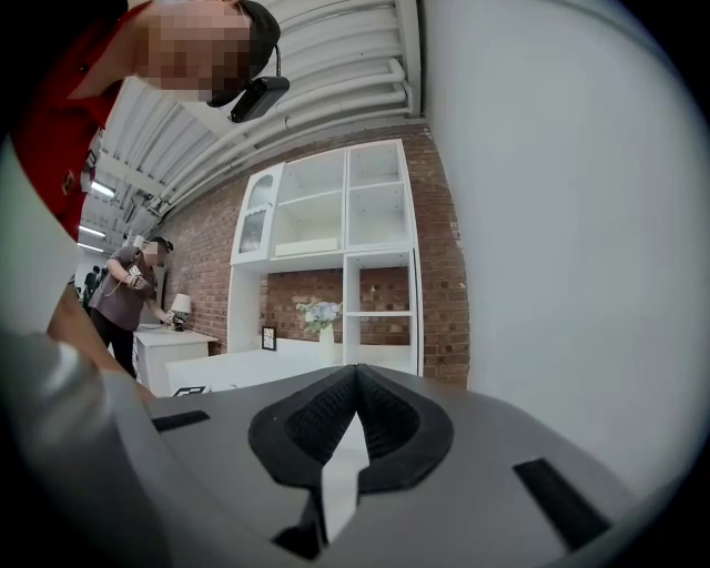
| range to the spot at pixel x=477, y=297 | 74 centimetres. |
| spatial distance the spot at pixel x=340, y=153 to the spot at pixel x=454, y=149 | 70 centimetres. |
| depth at the spot at pixel x=230, y=237 | 139 centimetres. |
| the spot at pixel x=454, y=149 camera distance | 78 centimetres. |
| the spot at pixel x=486, y=146/the spot at pixel x=444, y=200 closer to camera | The spot at pixel x=486, y=146. |
| sensor-to-spot at pixel x=340, y=153 distance | 86 centimetres. |
| the spot at pixel x=312, y=337 depth value | 102 centimetres. |
